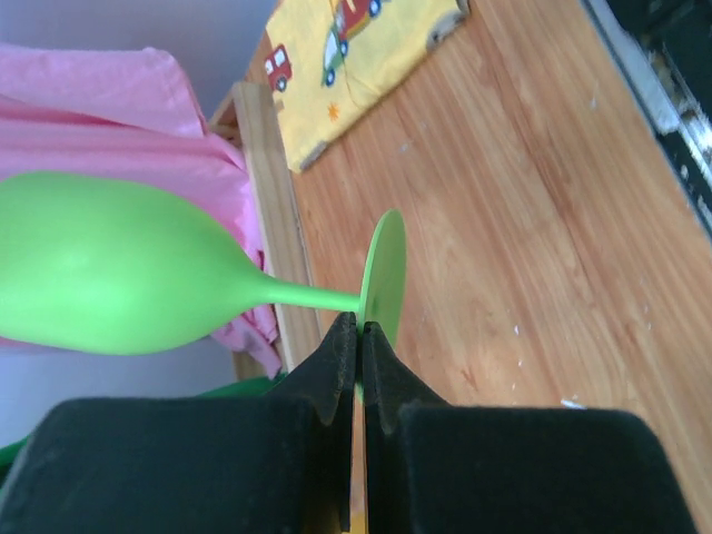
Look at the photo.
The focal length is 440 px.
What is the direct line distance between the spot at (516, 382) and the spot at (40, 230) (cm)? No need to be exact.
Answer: I'd say 32 cm.
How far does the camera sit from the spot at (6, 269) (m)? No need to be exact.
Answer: About 0.16 m.
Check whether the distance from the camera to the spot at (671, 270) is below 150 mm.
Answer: no
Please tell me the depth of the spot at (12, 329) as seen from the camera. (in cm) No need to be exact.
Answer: Roughly 17 cm.
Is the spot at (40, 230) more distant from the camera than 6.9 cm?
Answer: yes
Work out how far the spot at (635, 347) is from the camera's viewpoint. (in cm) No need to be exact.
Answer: Roughly 27 cm from the viewpoint.
